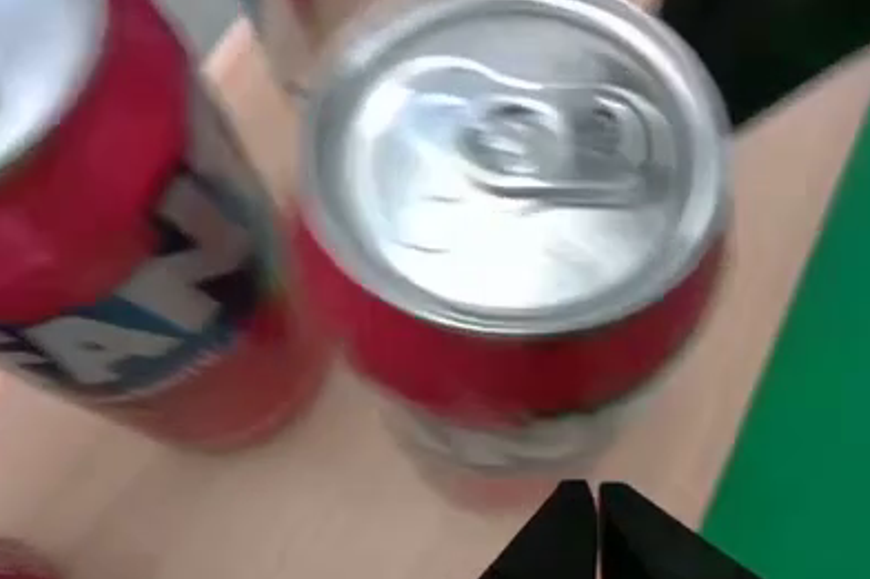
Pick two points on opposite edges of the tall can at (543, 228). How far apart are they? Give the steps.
Real size ≈ 5.6 cm
Endpoints: (300, 228), (726, 228)
Size in the image = 726 - 300 = 426 px
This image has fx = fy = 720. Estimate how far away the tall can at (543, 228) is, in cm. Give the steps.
Depth = focal length × real size / size in the image = 720 × 5.6 / 426 = 9.5 cm
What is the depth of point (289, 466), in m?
0.193
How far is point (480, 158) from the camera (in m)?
0.093
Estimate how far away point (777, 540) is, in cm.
24.4
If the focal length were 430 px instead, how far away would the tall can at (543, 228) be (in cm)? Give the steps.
Depth = focal length × real size / size in the image = 430 × 5.6 / 426 = 5.7 cm
